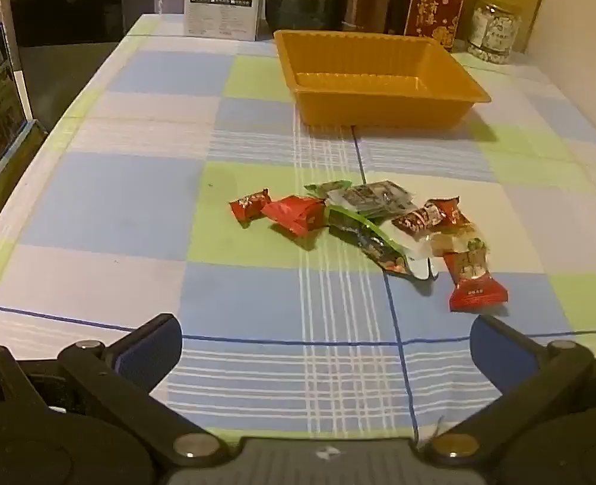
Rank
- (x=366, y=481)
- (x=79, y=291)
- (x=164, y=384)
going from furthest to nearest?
(x=79, y=291)
(x=164, y=384)
(x=366, y=481)

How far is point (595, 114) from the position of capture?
664 millimetres

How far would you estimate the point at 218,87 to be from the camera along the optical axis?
608 millimetres

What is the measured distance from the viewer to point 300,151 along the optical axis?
520mm

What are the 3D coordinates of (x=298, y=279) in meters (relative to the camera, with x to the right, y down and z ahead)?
(0.000, 0.032, 0.386)

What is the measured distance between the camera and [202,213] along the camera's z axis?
42.9 centimetres

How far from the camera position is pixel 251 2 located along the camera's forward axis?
686mm

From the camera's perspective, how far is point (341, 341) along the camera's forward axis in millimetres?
346

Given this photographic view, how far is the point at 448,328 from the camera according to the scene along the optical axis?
35.9 cm

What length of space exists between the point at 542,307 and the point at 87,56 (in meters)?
1.069

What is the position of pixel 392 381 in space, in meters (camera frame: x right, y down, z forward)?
(0.071, 0.108, 0.323)

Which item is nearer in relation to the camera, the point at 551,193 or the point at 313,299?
the point at 313,299

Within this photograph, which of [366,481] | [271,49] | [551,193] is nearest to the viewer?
[366,481]

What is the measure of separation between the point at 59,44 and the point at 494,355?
3.743 feet

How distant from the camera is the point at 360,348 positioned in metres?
0.343

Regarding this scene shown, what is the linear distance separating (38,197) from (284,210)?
26.7 cm

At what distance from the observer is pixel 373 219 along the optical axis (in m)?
0.450

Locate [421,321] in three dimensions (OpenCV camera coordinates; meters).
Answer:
(0.105, 0.068, 0.364)

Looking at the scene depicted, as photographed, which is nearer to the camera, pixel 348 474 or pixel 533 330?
pixel 348 474

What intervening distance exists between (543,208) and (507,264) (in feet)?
0.426

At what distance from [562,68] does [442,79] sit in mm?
357

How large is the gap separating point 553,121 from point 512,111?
82 millimetres

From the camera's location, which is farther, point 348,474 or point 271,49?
point 271,49
